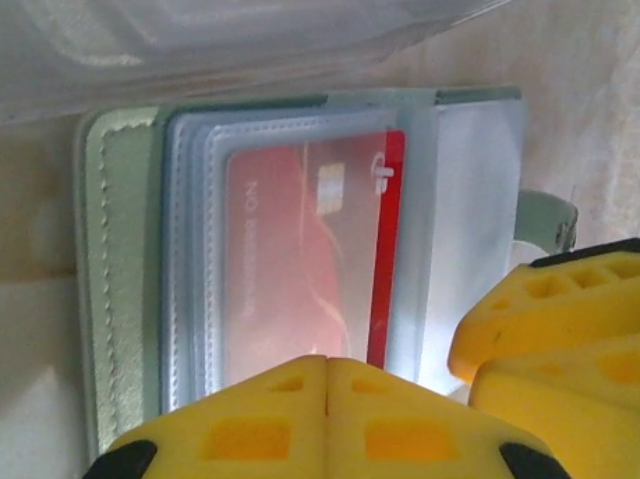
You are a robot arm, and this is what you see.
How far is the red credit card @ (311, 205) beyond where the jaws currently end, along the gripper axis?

34 mm

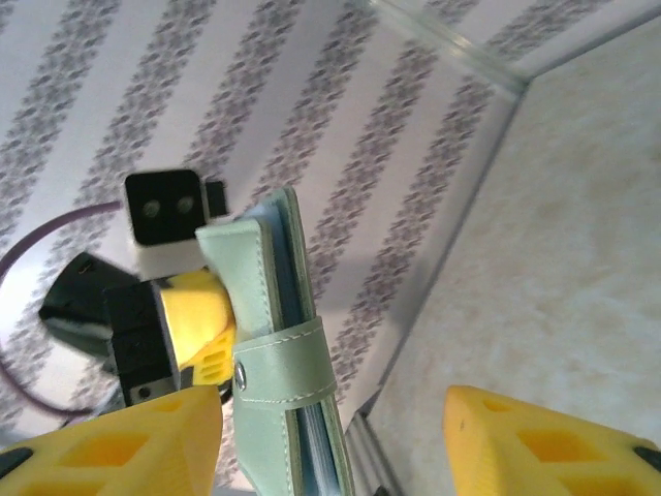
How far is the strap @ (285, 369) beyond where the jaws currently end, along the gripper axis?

21 mm

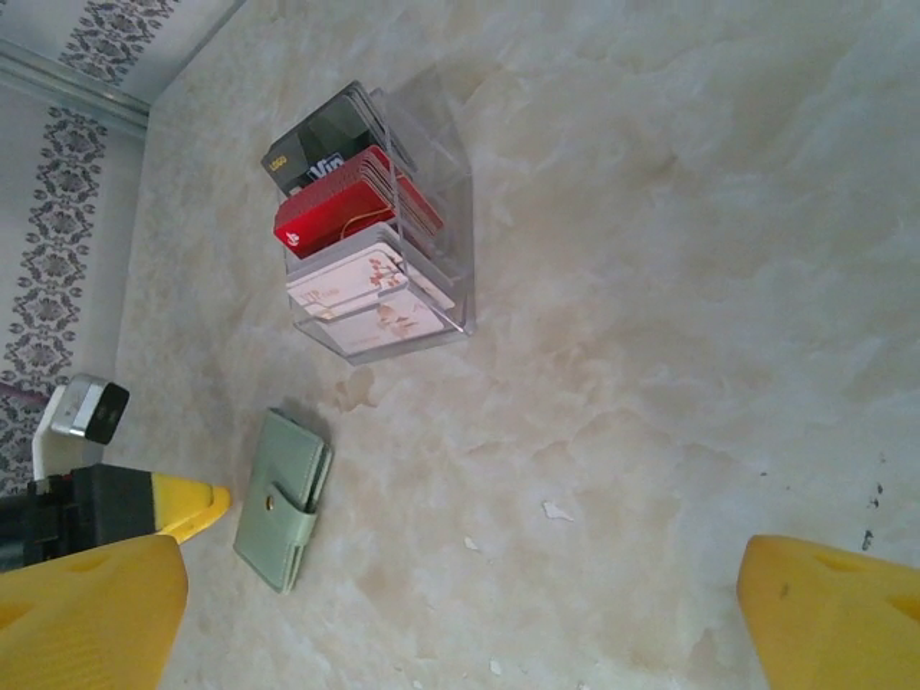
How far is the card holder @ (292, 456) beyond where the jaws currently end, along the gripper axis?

234 mm

